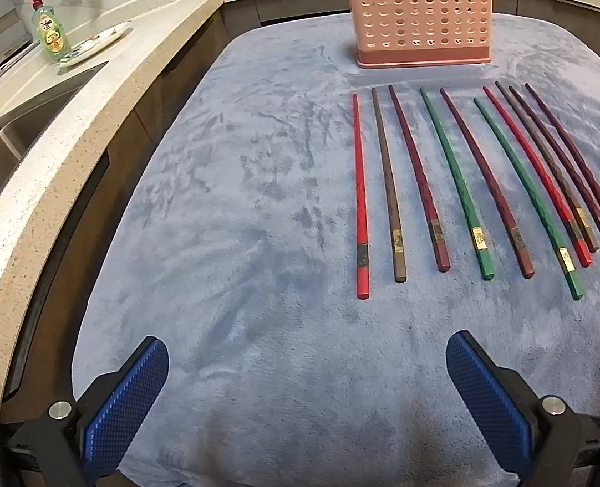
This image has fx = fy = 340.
Prompt: Depth comparison between the spot at pixel (110,396) and the spot at pixel (120,139): which is farther? Answer in JSON.
Response: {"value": "spot at pixel (120,139)"}

Prompt: Report the depth value at the spot at pixel (85,174). Report lengths in centimetres. Answer in JSON.
Response: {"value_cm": 30.9}

Prompt: Seen from the camera, which is farther off, the spot at pixel (39,391) or the spot at pixel (289,23)? Answer in JSON.
Response: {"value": "spot at pixel (289,23)"}

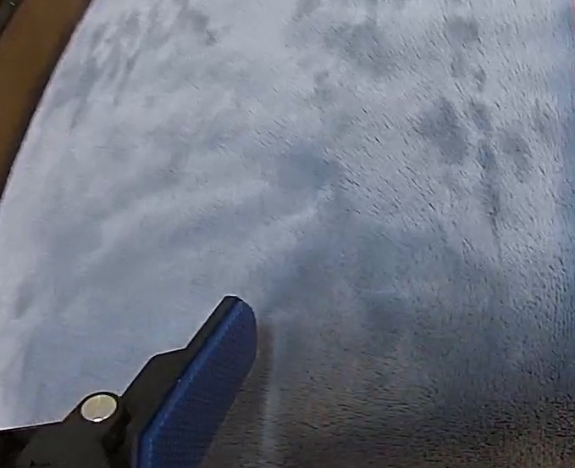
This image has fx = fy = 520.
Prompt: Depth comparison between the spot at pixel (137,165) and the spot at pixel (163,450): which is farther? Answer in JSON.
Response: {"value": "spot at pixel (137,165)"}

Prompt: Report the depth value at the spot at pixel (47,317). Report lengths in centimetres. Answer in JSON.
Response: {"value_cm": 17.2}

Prompt: Seen from the camera, which is farther off, the spot at pixel (359,185) or the spot at pixel (147,173)? Answer in JSON.
Response: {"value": "spot at pixel (147,173)"}

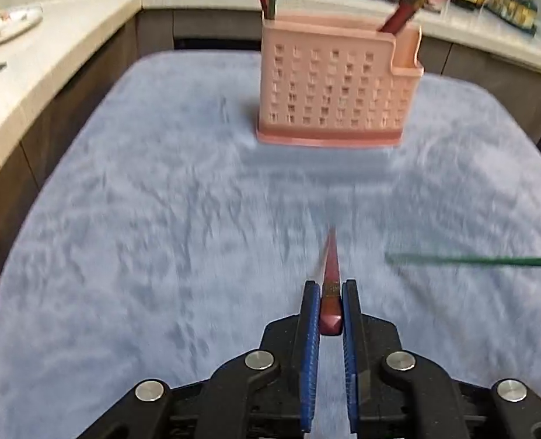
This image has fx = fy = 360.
Prompt: Depth comparison between the spot at pixel (60,188) and the spot at pixel (181,349): which is farther? Answer in JSON.
Response: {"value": "spot at pixel (60,188)"}

Prompt: Report the depth value at the spot at pixel (109,160). Report lengths in centimetres. Answer in JSON.
Response: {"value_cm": 38.1}

Prompt: Seen from the camera, which is farther off, the spot at pixel (181,33) or the spot at pixel (489,353)? Answer in JSON.
Response: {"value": "spot at pixel (181,33)"}

